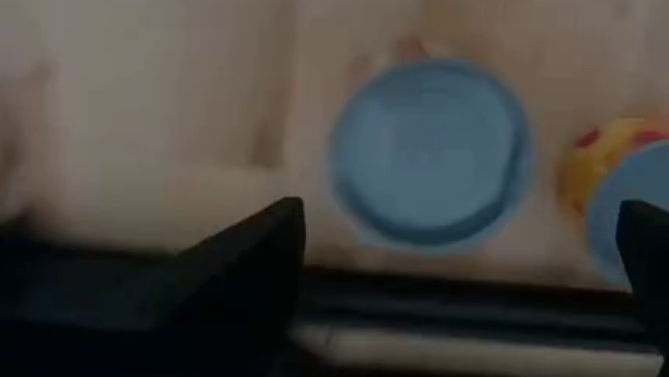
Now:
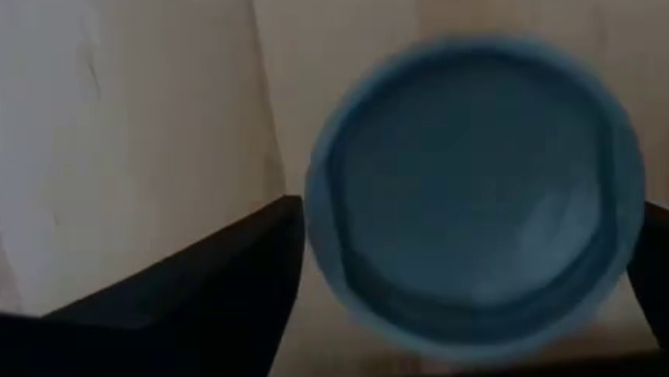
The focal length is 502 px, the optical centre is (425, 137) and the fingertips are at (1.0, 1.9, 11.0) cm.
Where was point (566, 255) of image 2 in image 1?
[473, 208]
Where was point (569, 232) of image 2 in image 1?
[479, 194]
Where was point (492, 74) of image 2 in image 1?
[457, 78]
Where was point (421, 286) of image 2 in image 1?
[382, 200]
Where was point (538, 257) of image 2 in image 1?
[456, 205]
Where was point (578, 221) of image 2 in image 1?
[486, 189]
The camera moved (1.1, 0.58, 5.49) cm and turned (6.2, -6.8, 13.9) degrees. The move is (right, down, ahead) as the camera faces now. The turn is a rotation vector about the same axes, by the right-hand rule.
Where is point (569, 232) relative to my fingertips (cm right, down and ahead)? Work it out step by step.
Match in image 1: (479, 194)
Lens distortion: small
Corrected for the turn = (479, 194) rotated by (-6.2, 6.8, -13.9) degrees = (561, 229)
Parallax in x = 561 − 569 = -8 px, too small to triangulate
Depth by eye ≈ 10.1 cm
Right of the camera = (x − centre x) × depth ÷ focal length = (569 − 425) × 10.1 ÷ 502 = 2.9 cm
Down from the camera = (y − centre y) × depth ÷ focal length = (232 − 137) × 10.1 ÷ 502 = 1.9 cm
Offset = (right, down, depth) − fingertips = (2.9, 1.9, 10.1) − (1.0, 1.9, 11.0) = (1.9, 0.0, -0.9) cm
Would the fingertips close on that exact spot? yes
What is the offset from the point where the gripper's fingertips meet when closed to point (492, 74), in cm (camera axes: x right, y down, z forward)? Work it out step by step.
Match in image 1: (457, 78)
Lens distortion: small
Corrected for the turn = (457, 78) rotated by (-6.2, 6.8, -13.9) degrees = (508, 118)
Parallax in y = 118 − 74 = 44 px
Pixels from centre = 118 − 137 = -19 px
Depth = (focal length × move down − pixels from centre × move ahead) ÷ parallax = (502 × 0.58 − (-19) × 5.49) ÷ 44 = (291.16 − (-104.31)) ÷ 44 = 395.47 ÷ 44 = 9.0 cm
Right of the camera = (x − centre x) × depth ÷ focal length = (492 − 425) × 9.0 ÷ 502 = 1.2 cm
Down from the camera = (y − centre y) × depth ÷ focal length = (74 − 137) × 9.0 ÷ 502 = -1.1 cm
Offset = (right, down, depth) − fingertips = (1.2, -1.1, 9.0) − (1.0, 1.9, 11.0) = (0.2, -3.0, -2.0) cm
Would the fingertips close on that exact spot? no
